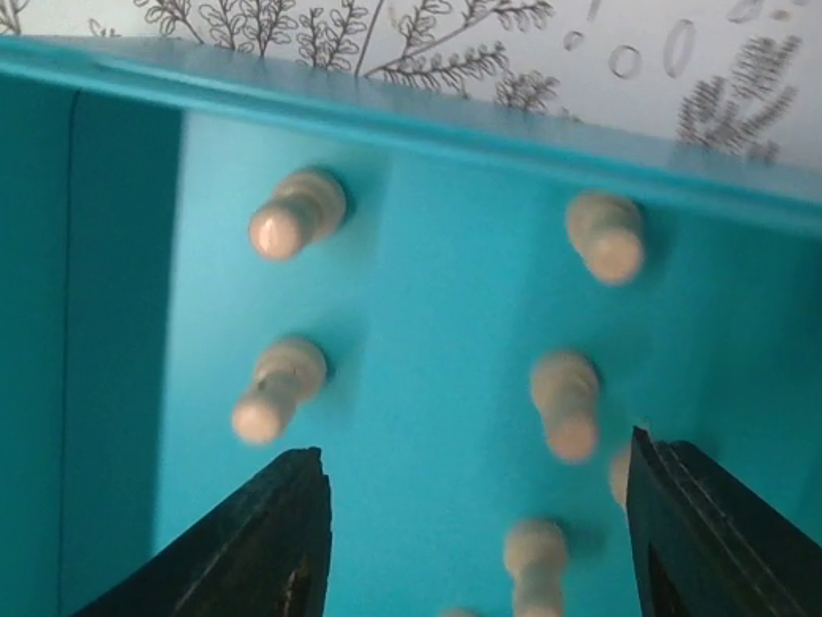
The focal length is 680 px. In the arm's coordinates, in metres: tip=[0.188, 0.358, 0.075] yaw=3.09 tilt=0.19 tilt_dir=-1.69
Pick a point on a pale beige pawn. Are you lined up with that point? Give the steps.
Pale beige pawn: at (302, 212)
Going straight down, the gripper lands at: (494, 320)
Error right in the picture ≈ -0.037 m
Error up in the picture ≈ 0.030 m
Picture right, in the arm's axes = (cos(yaw), sin(yaw)) = (cos(3.09), sin(3.09)) = (-0.999, 0.052)
Picture up, in the arm's axes = (-sin(yaw), cos(yaw)) = (-0.052, -0.999)
Move = error right · picture right + error up · picture up = -0.037 · (-0.999, 0.052) + 0.030 · (-0.052, -0.999) = (0.035, -0.032) m
Goal = tip + move = (0.188, 0.358) + (0.035, -0.032) = (0.223, 0.326) m
Distance to move = √(0.035² + (-0.032)²) = 0.047 m
Lined up (within 0.02 m)? 0.047 ≥ 0.02, so no
